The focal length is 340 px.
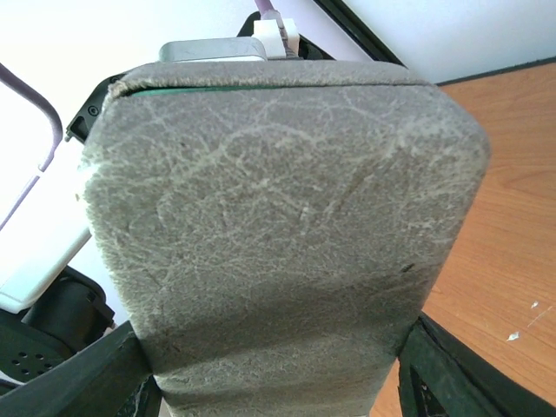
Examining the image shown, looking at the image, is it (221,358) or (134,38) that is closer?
(221,358)

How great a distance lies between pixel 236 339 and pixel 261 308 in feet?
0.04

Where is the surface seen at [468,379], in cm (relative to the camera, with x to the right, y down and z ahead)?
(3.4, 3.1, 6.0)

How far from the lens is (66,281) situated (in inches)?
13.96

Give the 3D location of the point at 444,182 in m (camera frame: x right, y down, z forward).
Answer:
(0.029, -0.004, 0.058)

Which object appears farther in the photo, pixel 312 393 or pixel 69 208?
pixel 69 208

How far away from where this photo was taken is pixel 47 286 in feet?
0.96

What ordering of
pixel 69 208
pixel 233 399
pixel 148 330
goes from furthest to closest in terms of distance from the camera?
pixel 69 208 > pixel 233 399 > pixel 148 330

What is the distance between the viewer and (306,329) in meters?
0.08

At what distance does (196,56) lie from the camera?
0.13 meters

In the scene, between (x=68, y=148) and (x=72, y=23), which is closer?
(x=68, y=148)

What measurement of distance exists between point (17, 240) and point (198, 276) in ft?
0.91

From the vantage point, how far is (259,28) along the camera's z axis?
14.2 cm

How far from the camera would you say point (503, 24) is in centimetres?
53.1

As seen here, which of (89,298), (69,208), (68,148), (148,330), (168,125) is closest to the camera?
(168,125)

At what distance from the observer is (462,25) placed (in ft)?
1.90

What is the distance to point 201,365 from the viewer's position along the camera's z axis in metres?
0.08

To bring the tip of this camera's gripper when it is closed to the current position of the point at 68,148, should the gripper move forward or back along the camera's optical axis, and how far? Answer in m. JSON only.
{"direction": "forward", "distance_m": 0.131}

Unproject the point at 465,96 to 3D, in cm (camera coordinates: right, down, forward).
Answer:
(34.4, -20.2, 61.7)

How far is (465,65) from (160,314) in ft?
2.51

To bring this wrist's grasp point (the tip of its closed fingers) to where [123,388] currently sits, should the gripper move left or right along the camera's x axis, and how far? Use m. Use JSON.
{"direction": "left", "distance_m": 0.035}

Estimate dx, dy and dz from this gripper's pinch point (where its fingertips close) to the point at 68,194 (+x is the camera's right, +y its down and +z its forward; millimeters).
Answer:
(-156, -42, 153)

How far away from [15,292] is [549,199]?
54.9cm

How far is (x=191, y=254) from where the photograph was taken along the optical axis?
61mm

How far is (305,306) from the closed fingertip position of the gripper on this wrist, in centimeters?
2.5

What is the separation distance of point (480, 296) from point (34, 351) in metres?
0.46

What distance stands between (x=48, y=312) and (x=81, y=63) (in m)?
0.48
